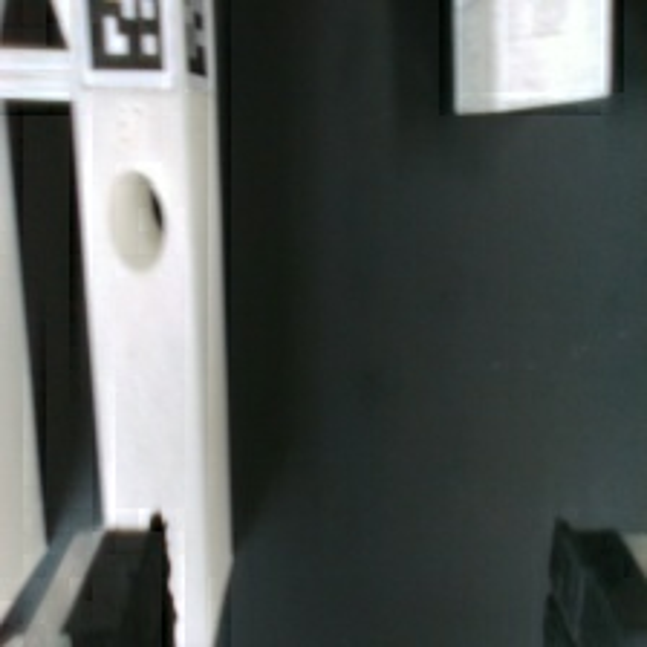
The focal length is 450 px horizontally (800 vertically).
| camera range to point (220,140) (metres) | 0.153 |
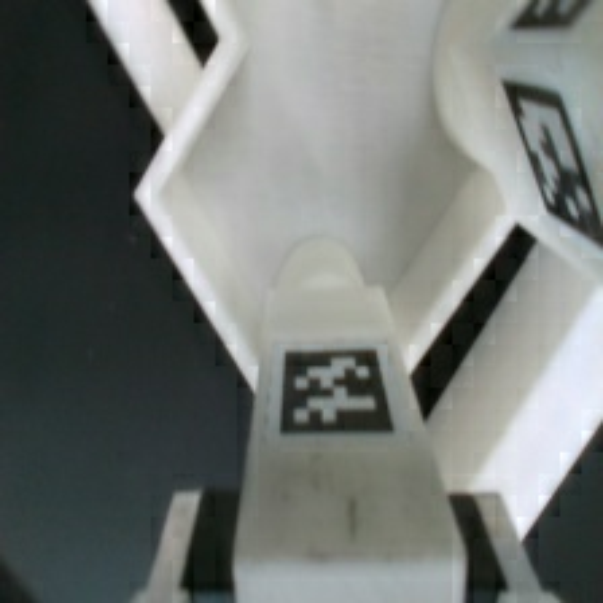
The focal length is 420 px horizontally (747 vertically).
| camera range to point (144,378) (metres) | 0.145 |
